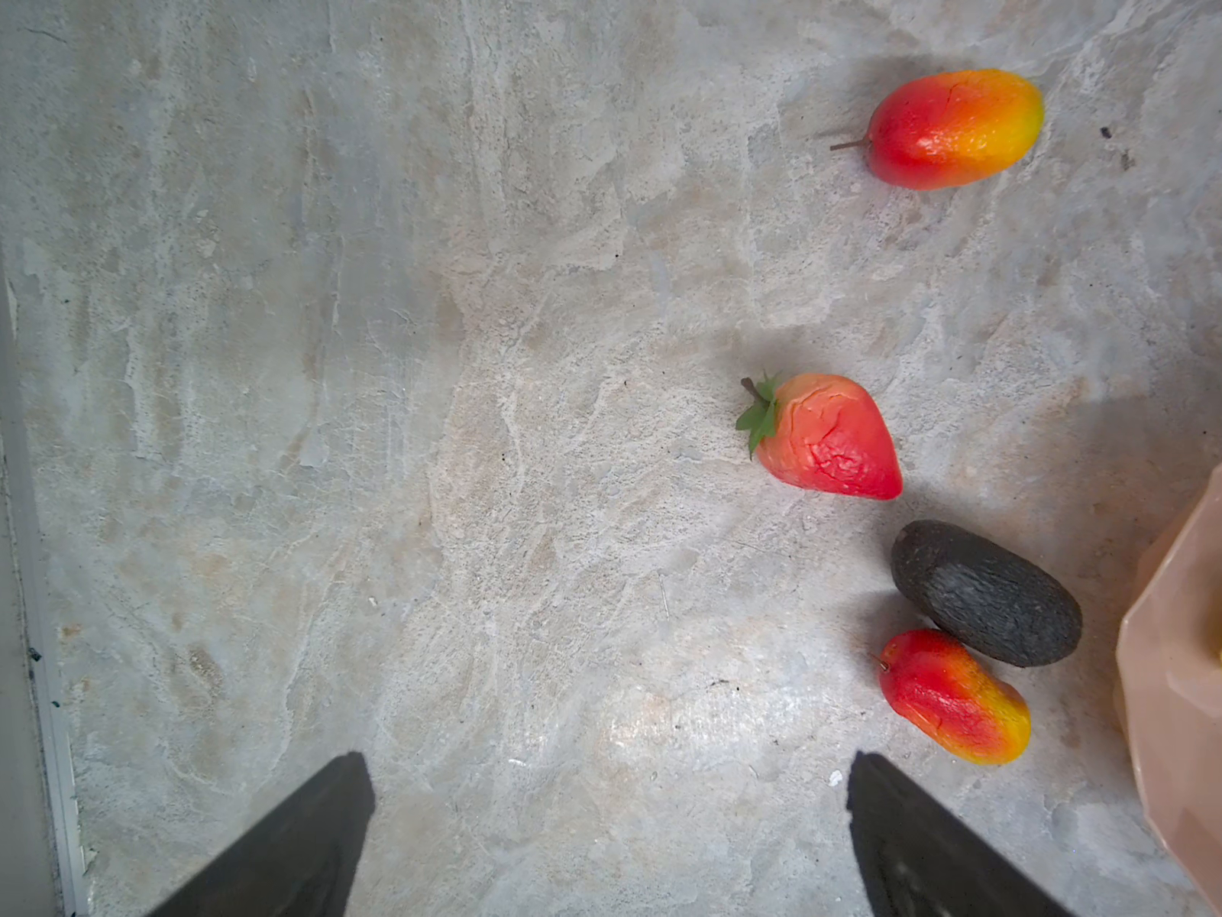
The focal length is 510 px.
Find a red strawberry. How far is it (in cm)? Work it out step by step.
Position in the image: (814, 422)
Opposite edges: (737, 421), (891, 442)
Apparent span = sqrt((891 - 737)^2 + (442 - 421)^2) = 155 px
Physical span ≈ 6.9 cm
Depth = focal length * physical span / apparent span = 510 * 6.9 / 155 = 22.7 cm
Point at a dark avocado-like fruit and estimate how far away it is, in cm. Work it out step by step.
Position in the image: (977, 587)
Opposite edges: (961, 641), (1008, 551)
Apparent span = sqrt((1008 - 961)^2 + (641 - 551)^2) = 102 px
Physical span ≈ 4.6 cm
Depth = focal length * physical span / apparent span = 510 * 4.6 / 102 = 23.0 cm
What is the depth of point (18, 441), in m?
0.253
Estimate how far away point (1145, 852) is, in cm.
29.3
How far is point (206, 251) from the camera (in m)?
0.253
